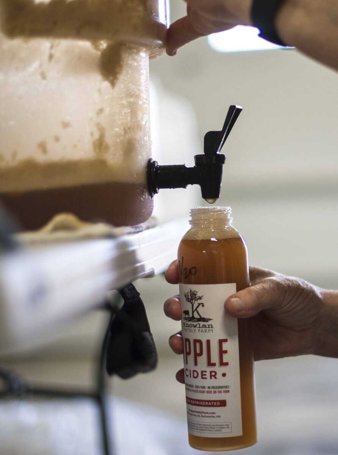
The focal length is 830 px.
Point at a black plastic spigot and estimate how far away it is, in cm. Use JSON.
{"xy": [202, 166], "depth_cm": 64.9}
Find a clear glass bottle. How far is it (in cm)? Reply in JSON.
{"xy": [216, 334], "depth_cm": 63.1}
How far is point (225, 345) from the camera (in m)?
0.63
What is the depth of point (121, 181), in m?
0.62
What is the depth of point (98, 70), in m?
0.61
